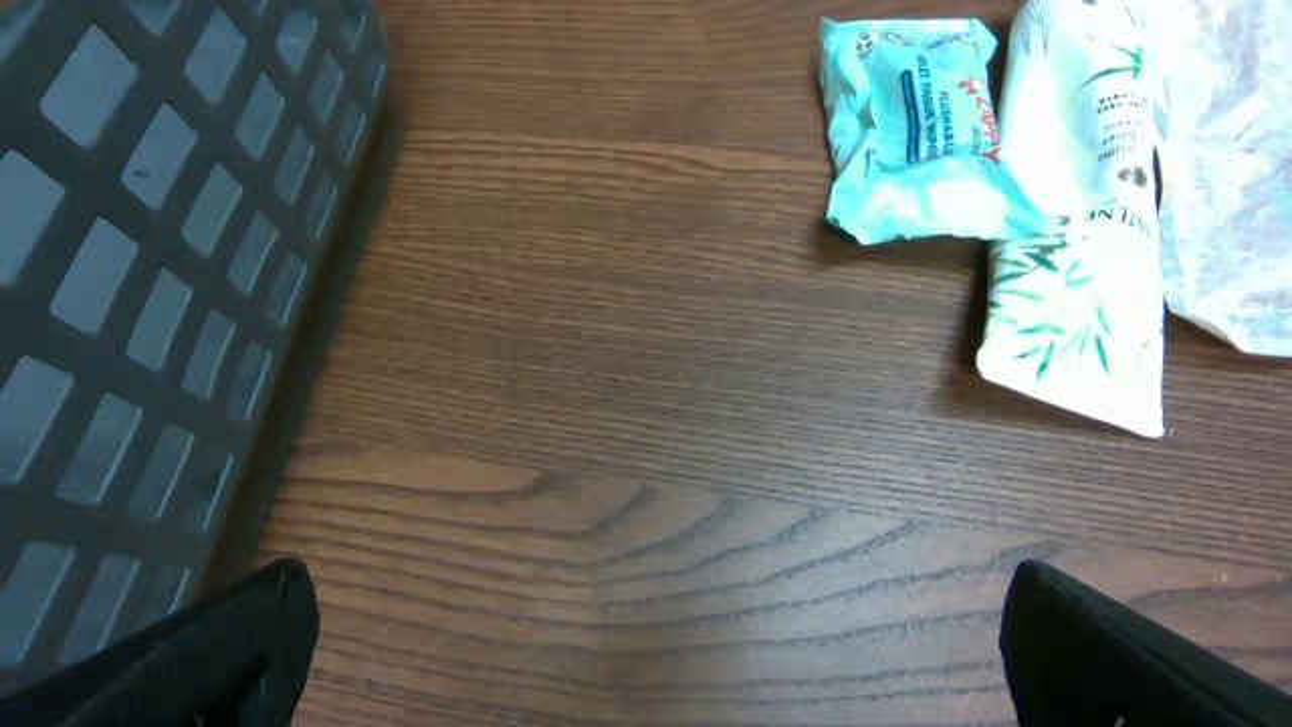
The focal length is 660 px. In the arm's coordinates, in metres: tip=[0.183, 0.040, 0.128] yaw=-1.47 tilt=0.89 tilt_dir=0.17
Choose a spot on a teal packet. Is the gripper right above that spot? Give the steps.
Teal packet: at (921, 180)
Where the gripper would land: (678, 636)
Error right in the picture ~ 0.096 m
Error up in the picture ~ 0.160 m
Picture right, in the arm's axes = (cos(yaw), sin(yaw)) = (cos(-1.47), sin(-1.47)) = (0.101, -0.995)
Picture up, in the arm's axes = (-sin(yaw), cos(yaw)) = (0.995, 0.101)
Move = error right * picture right + error up * picture up = 0.096 * (0.101, -0.995) + 0.160 * (0.995, 0.101) = (0.169, -0.079) m
Target = tip + move = (0.183, 0.040) + (0.169, -0.079) = (0.352, -0.039) m
Length of the move = sqrt(0.169**2 + (-0.079)**2) = 0.187 m
Lined up (within 0.02 m)? 0.187 >= 0.02, so no
